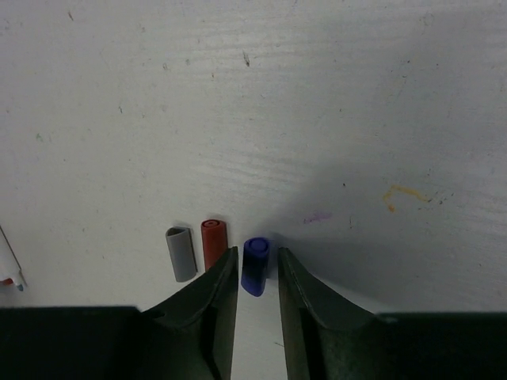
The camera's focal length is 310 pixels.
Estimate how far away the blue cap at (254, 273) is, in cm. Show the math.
Actual size ~ 2.9 cm
Endpoints: (253, 295), (257, 237)
Apparent size = sqrt((257 - 253)**2 + (295 - 237)**2) = 58 px
Depth = focal length * actual size / apparent size = 310 * 2.9 / 58 = 15.5 cm
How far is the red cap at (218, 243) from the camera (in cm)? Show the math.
Actual size ~ 1.3 cm
Endpoints: (203, 245), (227, 243)
Apparent size = sqrt((227 - 203)**2 + (245 - 243)**2) = 24 px
Depth = focal length * actual size / apparent size = 310 * 1.3 / 24 = 16.8 cm
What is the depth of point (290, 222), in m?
0.143
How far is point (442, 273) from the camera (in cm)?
12.1
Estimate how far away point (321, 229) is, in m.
0.138
